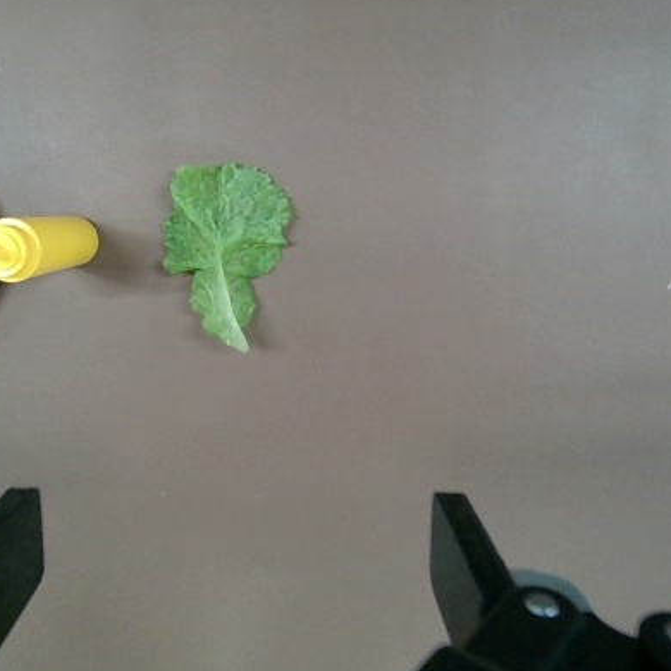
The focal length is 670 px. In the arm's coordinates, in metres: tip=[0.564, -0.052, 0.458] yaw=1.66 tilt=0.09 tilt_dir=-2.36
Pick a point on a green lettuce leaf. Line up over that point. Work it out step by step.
Green lettuce leaf: at (226, 224)
Going straight down, the gripper lands at: (300, 309)
Gap right in the image ≈ -0.065 m
Gap up in the image ≈ 0.079 m
Image right, in the arm's axes = (cos(yaw), sin(yaw)) = (cos(1.66), sin(1.66)) = (-0.089, 0.996)
Image up, in the arm's axes = (-sin(yaw), cos(yaw)) = (-0.996, -0.089)
Move = gap right * image right + gap up * image up = -0.065 * (-0.089, 0.996) + 0.079 * (-0.996, -0.089) = (-0.073, -0.072) m
Goal = tip + move = (0.564, -0.052) + (-0.073, -0.072) = (0.491, -0.124) m
Distance to move = sqrt((-0.073)^2 + (-0.072)^2) = 0.103 m
Already lined up (within 0.02 m)? 0.103 >= 0.02, so no
